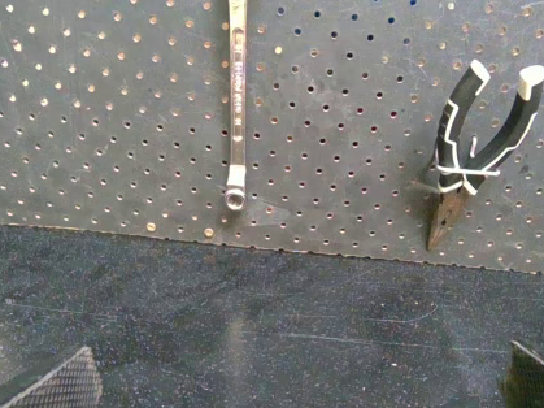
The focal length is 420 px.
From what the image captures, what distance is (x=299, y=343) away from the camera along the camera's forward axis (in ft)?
0.95

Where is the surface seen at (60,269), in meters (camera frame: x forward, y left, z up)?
(0.348, 0.172, -0.054)

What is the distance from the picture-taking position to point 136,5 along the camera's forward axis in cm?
30.6

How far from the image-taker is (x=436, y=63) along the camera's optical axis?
0.986ft

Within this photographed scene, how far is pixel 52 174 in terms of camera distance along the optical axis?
37.1 centimetres

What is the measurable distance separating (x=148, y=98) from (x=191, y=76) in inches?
1.55

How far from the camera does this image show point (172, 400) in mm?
249

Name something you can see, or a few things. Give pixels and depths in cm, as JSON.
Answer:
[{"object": "pliers", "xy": [447, 192], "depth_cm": 31.5}]

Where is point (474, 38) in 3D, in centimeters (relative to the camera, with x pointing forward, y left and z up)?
(29.1, -14.2, 11.6)

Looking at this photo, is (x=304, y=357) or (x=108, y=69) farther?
(x=108, y=69)

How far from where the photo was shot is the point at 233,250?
38.1 cm

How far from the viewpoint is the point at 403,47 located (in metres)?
0.30

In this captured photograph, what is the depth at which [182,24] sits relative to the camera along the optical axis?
0.31 meters

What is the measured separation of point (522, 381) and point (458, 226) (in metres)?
0.30

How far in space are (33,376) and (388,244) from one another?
32.5 cm

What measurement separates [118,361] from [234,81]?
0.685ft

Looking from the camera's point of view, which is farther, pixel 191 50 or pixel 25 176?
pixel 25 176
